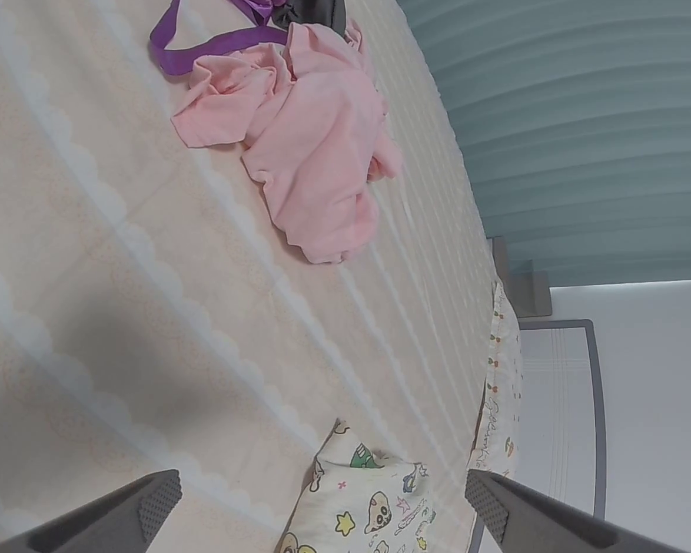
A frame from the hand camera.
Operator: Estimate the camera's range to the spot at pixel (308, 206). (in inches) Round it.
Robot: About 9in.
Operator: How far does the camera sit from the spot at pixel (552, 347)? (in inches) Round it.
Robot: Around 51in.
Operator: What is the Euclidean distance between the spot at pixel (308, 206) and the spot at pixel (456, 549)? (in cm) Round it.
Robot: About 95cm apart.
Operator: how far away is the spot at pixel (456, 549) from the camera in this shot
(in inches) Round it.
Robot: 24in from the camera.
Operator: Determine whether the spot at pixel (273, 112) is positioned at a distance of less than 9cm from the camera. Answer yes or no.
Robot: no
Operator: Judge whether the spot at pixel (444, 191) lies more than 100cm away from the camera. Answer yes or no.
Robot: no
